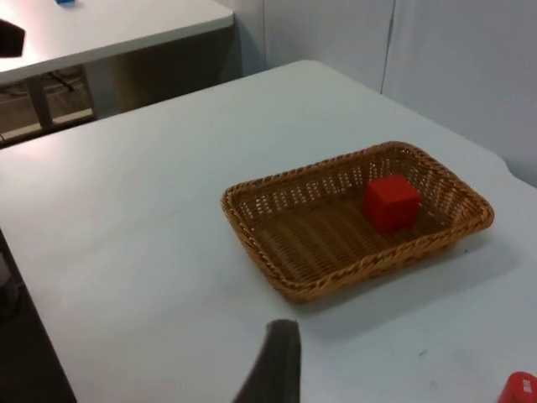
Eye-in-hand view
Input: With col = 1 - int(2 * x / width), which index would the red block at (390, 201) get, column 0 or column 1?
Output: column 0
Input: With the basket at (297, 220) in the right hand and the red block at (390, 201) in the left, each pinched across its width, which hand has the larger gap between its fingers, left arm or right arm?
Output: right arm
Input: Would the claim that the basket at (297, 220) is smaller than the red block at (390, 201) be incorrect for the real objects?
Output: yes
